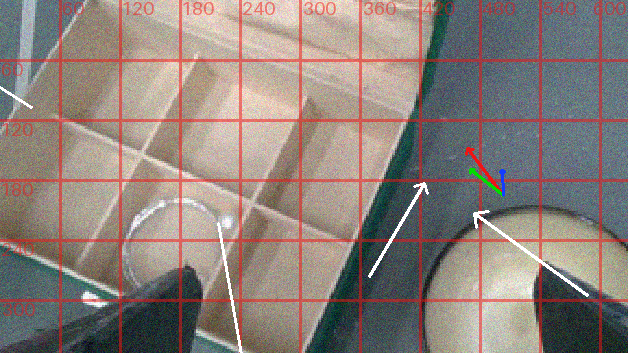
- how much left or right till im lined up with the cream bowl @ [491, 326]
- 7.3 cm to the right
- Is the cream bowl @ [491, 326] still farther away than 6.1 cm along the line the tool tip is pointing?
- yes
